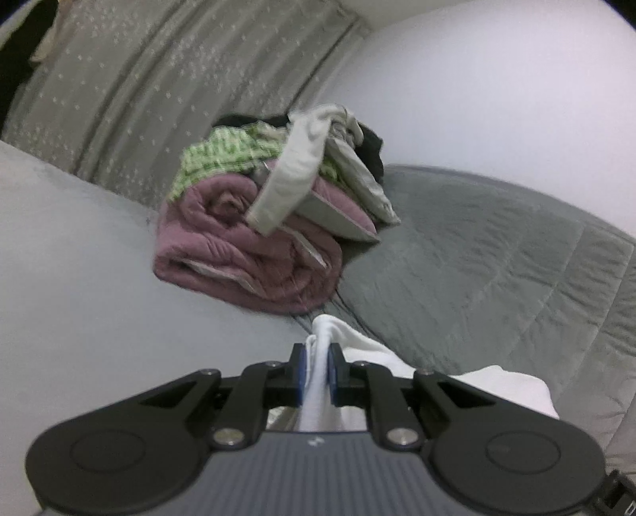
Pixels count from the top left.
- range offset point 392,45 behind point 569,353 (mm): 1170
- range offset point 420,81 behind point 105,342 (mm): 827
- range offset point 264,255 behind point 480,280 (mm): 147
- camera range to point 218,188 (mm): 670
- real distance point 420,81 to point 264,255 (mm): 1176
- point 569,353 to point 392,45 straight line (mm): 2109
